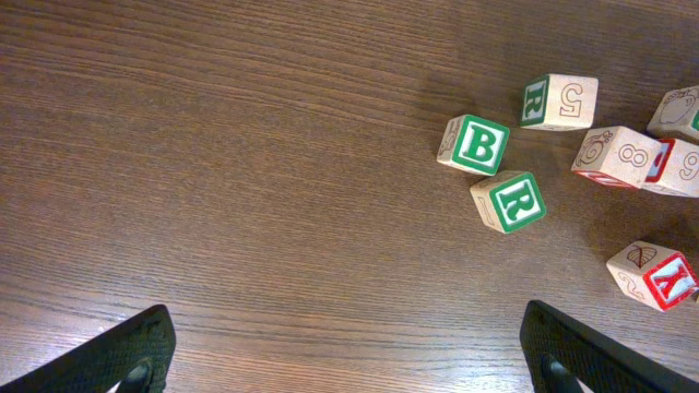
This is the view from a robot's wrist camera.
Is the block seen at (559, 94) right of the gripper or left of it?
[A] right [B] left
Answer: A
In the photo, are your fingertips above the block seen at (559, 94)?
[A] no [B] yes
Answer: A
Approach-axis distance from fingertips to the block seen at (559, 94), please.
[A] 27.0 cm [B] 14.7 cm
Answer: B
